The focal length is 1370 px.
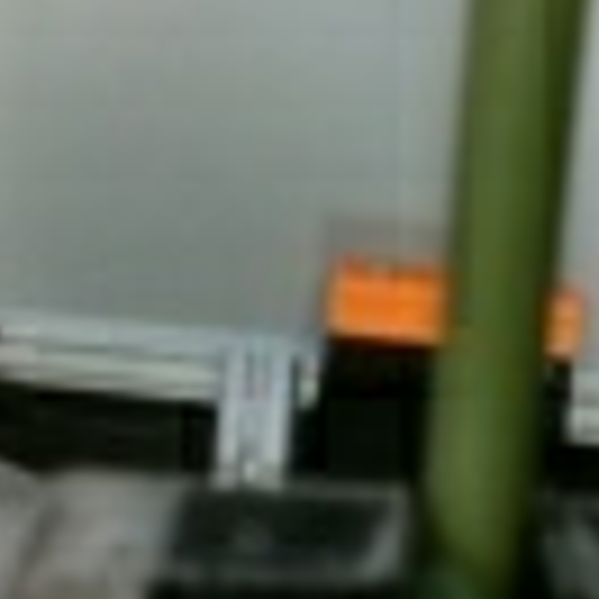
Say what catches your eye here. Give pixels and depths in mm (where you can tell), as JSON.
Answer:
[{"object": "orange tag", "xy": [385, 304], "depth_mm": 314}, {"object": "green stem", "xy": [503, 276]}]

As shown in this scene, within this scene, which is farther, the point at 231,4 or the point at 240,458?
the point at 240,458

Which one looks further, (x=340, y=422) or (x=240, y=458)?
(x=240, y=458)

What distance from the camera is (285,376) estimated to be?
0.497m

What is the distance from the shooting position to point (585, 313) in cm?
32.4

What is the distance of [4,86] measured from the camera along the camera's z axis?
12.76 inches

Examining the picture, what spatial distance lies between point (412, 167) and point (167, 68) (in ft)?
0.195

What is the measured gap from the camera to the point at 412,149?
31.8 cm

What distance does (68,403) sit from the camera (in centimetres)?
124.7

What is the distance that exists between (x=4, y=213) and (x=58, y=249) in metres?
0.015

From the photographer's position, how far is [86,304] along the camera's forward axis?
0.337m

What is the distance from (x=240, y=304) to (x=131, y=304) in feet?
0.086

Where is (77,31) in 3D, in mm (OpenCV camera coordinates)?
(-49, -59, 319)

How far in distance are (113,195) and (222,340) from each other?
0.140 feet

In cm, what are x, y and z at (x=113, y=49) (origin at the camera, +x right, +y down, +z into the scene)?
(-4.1, -5.5, 31.9)

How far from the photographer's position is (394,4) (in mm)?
309

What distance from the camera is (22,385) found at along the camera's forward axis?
49.27 inches
